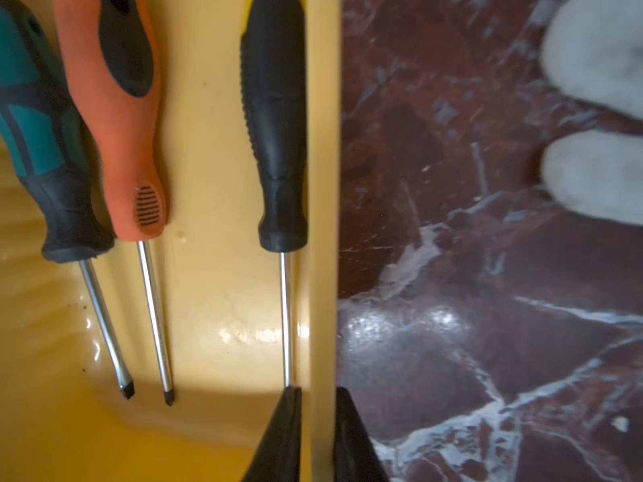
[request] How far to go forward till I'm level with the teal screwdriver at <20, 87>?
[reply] I'd say 5 centimetres.
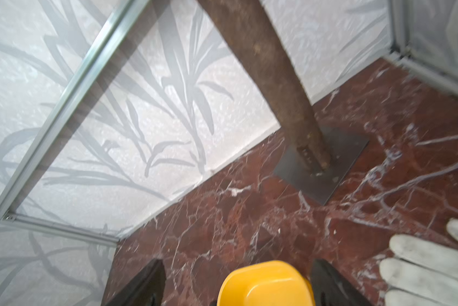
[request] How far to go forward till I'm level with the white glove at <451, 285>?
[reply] I'd say 7 centimetres.
